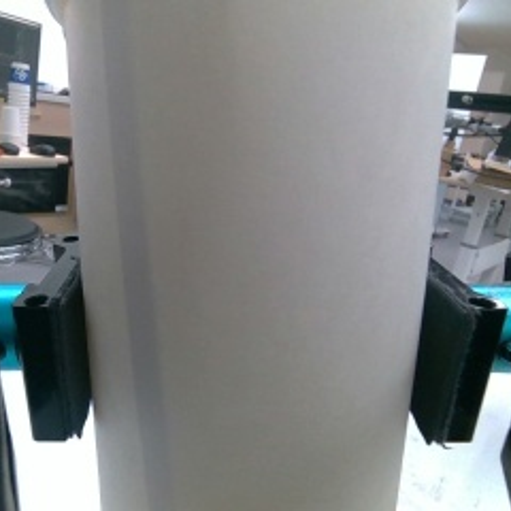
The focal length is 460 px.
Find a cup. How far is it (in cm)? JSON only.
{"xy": [256, 256], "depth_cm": 6.4}
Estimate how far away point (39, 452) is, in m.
0.288
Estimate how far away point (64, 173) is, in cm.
279.5
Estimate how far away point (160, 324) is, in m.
0.069
